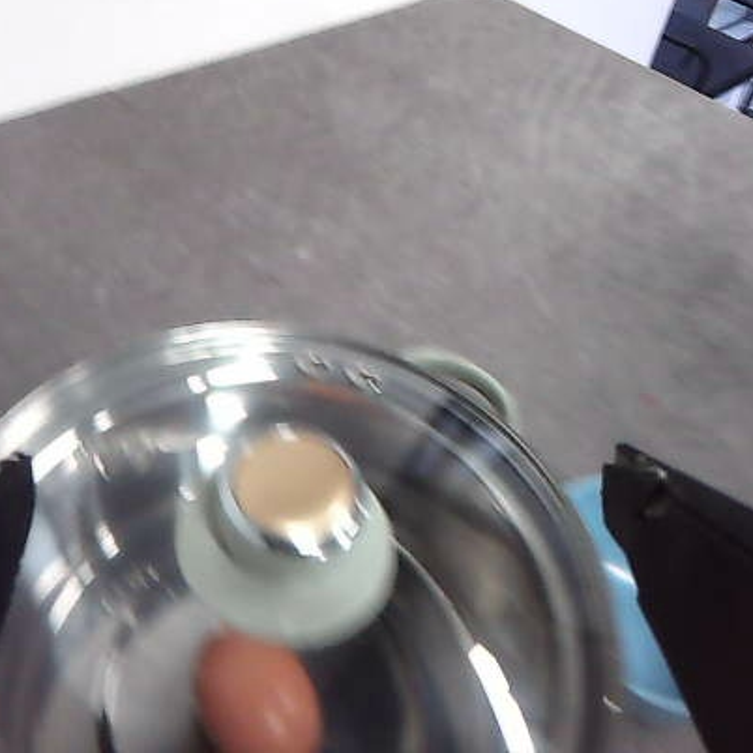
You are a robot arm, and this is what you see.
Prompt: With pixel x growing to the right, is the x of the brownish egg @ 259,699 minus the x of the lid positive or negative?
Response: negative

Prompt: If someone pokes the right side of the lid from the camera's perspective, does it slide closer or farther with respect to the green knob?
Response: closer

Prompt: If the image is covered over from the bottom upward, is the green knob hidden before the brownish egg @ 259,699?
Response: no

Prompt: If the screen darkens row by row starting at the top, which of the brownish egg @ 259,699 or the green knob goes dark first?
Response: the green knob

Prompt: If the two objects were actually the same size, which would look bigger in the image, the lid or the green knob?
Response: the green knob

